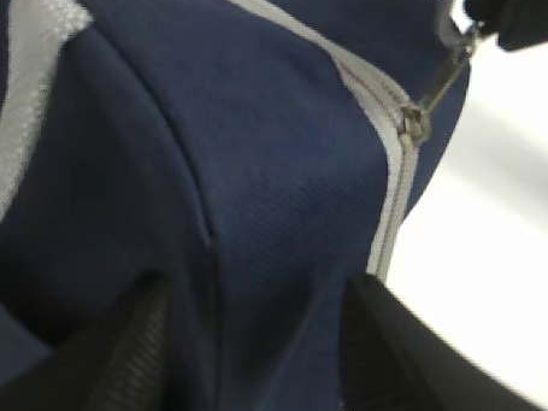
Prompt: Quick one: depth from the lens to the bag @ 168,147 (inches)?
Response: Roughly 4.1 in.

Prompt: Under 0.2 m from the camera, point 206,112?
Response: yes

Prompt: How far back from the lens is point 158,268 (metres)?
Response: Around 0.120 m.

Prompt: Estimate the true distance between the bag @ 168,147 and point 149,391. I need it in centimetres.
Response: They're about 4.2 cm apart.

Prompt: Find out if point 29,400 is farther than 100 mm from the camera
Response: no

